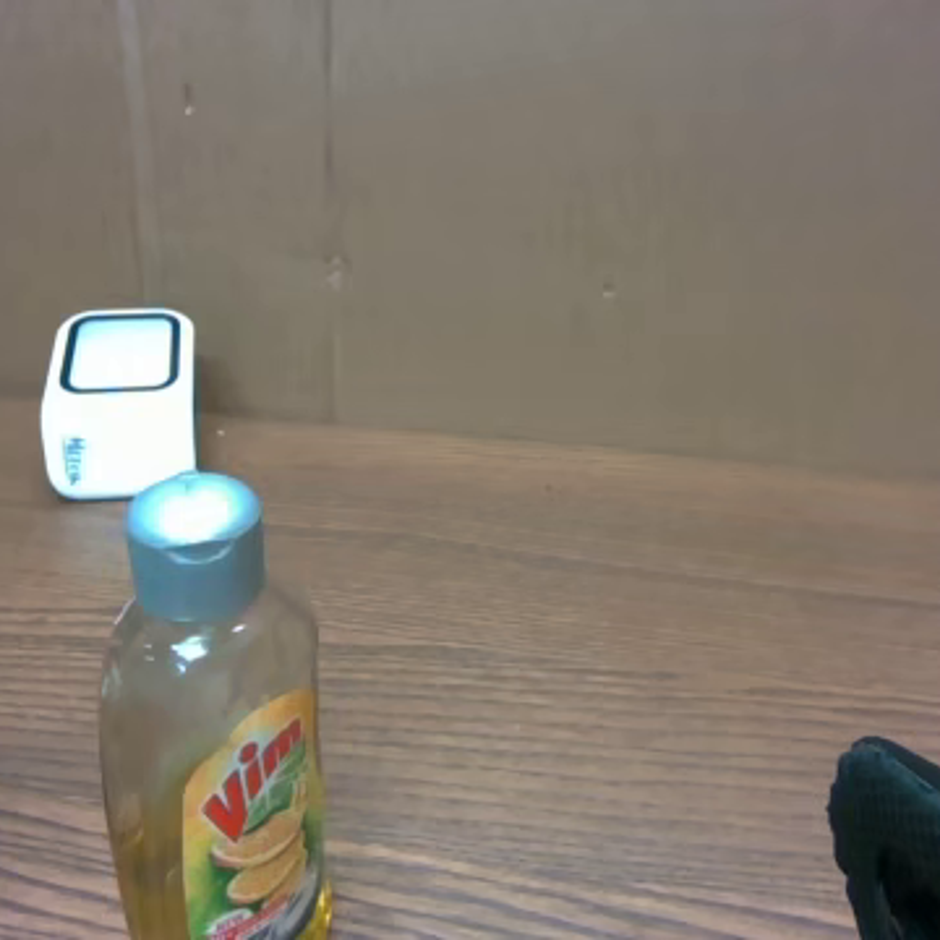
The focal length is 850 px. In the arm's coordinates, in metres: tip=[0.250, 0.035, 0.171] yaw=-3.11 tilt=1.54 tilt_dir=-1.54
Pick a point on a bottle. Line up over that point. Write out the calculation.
Bottle: pixel (207, 690)
Spot straight below the gripper: below the picture
Error right in the picture ≈ -0.050 m
Error up in the picture ≈ 0.085 m
Picture right, in the arm's axes = (cos(yaw), sin(yaw)) = (cos(-3.11), sin(-3.11)) = (-1.000, -0.032)
Picture up, in the arm's axes = (-sin(yaw), cos(yaw)) = (0.032, -1.000)
Move = error right · picture right + error up · picture up = -0.050 · (-1.000, -0.032) + 0.085 · (0.032, -1.000) = (0.053, -0.083) m
Goal = tip + move = (0.250, 0.035) + (0.053, -0.083) = (0.303, -0.048) m
Distance to move = √(0.053² + (-0.083)²) = 0.098 m
Already lined up (within 0.02 m)? 0.098 ≥ 0.02, so no
